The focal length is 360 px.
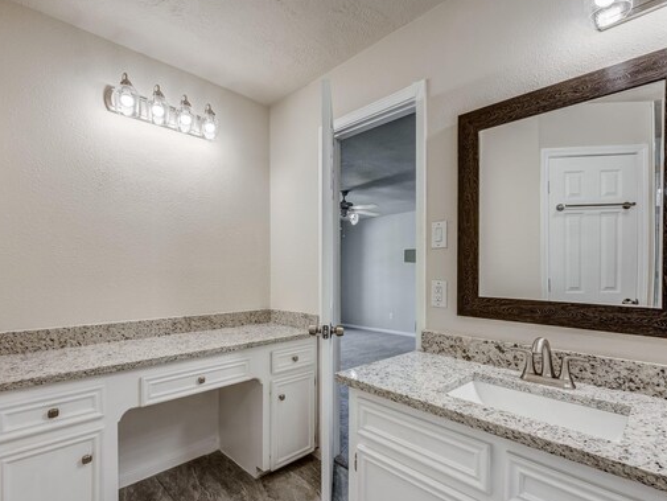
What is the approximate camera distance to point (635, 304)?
1.16 m

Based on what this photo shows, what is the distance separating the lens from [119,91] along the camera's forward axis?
1.87m

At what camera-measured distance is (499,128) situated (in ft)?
4.87

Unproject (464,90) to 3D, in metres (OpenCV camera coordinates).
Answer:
(0.56, -0.68, 1.60)

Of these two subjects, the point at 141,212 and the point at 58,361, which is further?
the point at 141,212

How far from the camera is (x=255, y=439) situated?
2.03 meters

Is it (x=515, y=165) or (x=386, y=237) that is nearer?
(x=515, y=165)

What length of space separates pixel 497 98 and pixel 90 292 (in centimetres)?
209

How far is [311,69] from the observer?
86.8 inches

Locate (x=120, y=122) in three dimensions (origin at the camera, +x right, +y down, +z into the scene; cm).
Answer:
(-113, -68, 194)

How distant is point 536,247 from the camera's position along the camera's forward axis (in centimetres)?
139

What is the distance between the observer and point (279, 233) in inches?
101

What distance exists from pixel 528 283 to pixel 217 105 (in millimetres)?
2064

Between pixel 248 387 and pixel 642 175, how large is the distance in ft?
6.61

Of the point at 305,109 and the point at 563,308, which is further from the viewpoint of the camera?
the point at 305,109

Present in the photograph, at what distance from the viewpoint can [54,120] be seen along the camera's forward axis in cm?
173

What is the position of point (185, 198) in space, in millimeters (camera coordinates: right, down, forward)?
(-893, -308, 2187)

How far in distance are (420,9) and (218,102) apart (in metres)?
1.32

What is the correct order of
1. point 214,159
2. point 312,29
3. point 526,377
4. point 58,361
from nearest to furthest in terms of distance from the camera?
point 526,377, point 58,361, point 312,29, point 214,159

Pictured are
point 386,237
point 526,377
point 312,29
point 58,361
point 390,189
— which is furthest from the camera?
point 386,237

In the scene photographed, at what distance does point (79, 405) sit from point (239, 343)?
0.72m

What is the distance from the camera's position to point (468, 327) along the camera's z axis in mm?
1553

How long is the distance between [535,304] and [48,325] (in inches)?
84.0
